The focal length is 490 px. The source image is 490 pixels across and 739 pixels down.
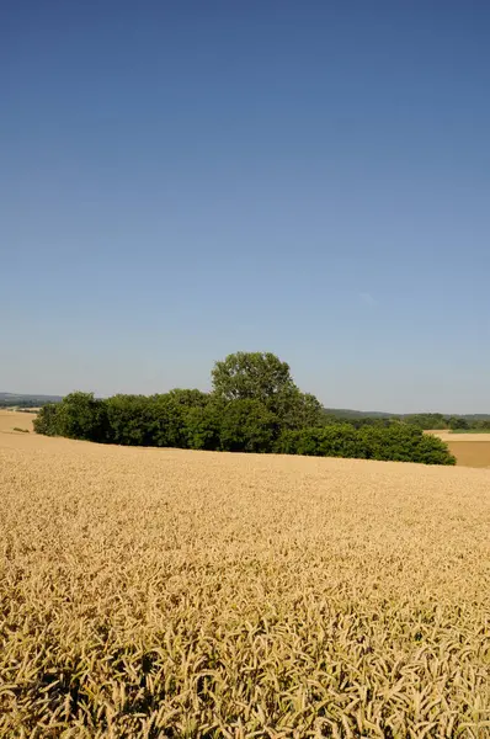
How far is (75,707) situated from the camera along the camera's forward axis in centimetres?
271

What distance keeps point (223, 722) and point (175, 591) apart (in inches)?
73.7

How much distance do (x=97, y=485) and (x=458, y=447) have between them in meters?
64.3

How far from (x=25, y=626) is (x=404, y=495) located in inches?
510

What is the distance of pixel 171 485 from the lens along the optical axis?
1392cm

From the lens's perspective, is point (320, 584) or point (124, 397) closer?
point (320, 584)

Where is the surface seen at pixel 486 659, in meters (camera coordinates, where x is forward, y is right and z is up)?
(3.33, 1.64, -1.97)

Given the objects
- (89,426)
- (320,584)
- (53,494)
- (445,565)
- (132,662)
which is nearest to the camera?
(132,662)

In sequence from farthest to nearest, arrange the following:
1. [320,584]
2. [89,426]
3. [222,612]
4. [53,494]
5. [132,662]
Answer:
1. [89,426]
2. [53,494]
3. [320,584]
4. [222,612]
5. [132,662]

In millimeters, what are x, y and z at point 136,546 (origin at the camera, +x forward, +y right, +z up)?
(5957, -1324, -2147)

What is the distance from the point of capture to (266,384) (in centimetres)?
6944

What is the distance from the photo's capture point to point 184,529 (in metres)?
7.29

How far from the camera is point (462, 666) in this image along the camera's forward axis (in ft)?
10.3

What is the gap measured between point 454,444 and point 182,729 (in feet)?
258

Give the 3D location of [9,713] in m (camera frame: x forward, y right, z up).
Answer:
(2.31, -1.11, -1.62)

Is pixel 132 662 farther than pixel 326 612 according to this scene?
No

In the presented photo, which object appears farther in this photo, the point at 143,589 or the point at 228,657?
the point at 143,589

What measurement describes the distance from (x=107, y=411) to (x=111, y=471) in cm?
3613

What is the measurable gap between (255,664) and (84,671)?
0.98 m

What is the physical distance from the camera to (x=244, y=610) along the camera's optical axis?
382 centimetres

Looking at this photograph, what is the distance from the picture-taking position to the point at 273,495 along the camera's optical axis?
12.9 m

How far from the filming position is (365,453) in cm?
4469

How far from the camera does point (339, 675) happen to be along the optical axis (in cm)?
288
